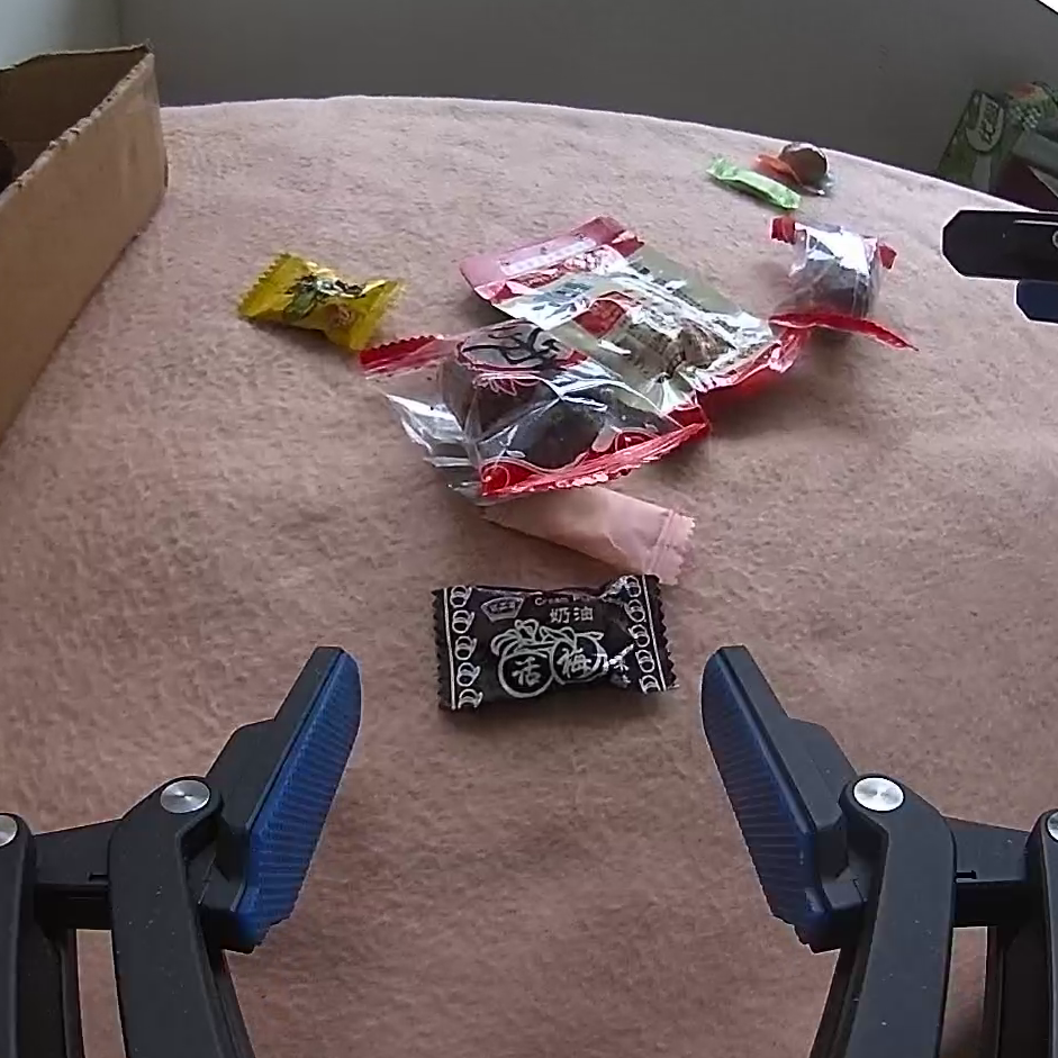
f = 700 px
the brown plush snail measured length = Not in the image
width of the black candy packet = 0.9 in
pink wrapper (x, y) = <602, 534>
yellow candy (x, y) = <317, 296>
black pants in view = 0
